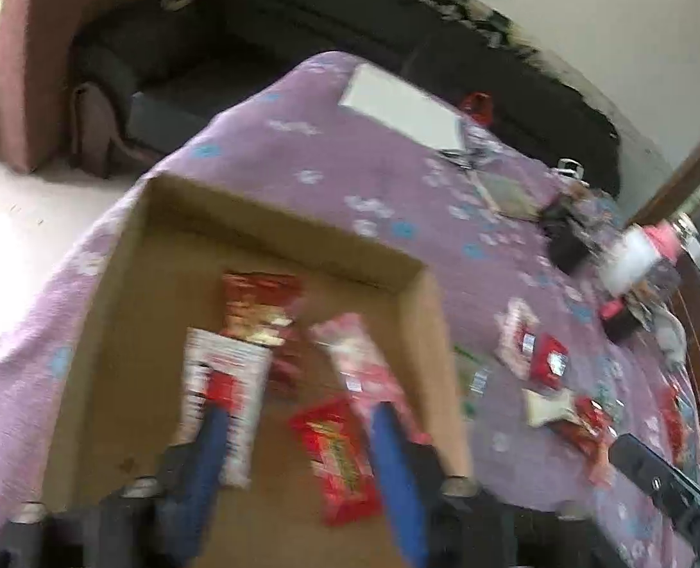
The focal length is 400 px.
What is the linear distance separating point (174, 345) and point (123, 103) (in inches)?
43.57

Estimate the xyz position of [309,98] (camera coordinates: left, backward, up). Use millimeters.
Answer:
(43, -441, 225)

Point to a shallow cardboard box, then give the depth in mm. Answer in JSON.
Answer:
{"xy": [113, 331], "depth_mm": 178}

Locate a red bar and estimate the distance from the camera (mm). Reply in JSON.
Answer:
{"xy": [342, 468], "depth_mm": 182}

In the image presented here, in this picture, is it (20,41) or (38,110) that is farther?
(38,110)

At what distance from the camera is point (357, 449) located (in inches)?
7.58

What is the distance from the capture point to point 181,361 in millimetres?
189

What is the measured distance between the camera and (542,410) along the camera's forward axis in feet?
0.988

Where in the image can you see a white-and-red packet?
[225,395]

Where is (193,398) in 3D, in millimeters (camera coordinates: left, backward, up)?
(71, -165, -52)

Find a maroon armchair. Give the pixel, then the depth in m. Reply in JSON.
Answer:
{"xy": [63, 19], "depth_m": 0.707}

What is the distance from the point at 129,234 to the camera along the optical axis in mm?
194

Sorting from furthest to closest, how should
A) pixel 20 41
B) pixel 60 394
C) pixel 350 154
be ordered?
1. pixel 20 41
2. pixel 350 154
3. pixel 60 394

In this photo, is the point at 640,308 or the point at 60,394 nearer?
the point at 60,394

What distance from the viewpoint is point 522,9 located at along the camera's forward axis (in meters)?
1.207

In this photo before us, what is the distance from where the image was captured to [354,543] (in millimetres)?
173

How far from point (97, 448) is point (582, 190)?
62.1 cm

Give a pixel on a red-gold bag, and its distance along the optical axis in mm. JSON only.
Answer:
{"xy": [258, 309], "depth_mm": 208}

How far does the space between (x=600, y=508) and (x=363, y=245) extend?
33.5cm

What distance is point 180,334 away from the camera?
0.647 feet

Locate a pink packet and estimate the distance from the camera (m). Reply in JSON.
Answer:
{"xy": [362, 367], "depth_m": 0.225}

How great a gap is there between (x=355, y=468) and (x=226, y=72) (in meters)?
1.314

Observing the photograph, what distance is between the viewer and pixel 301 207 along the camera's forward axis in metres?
0.312
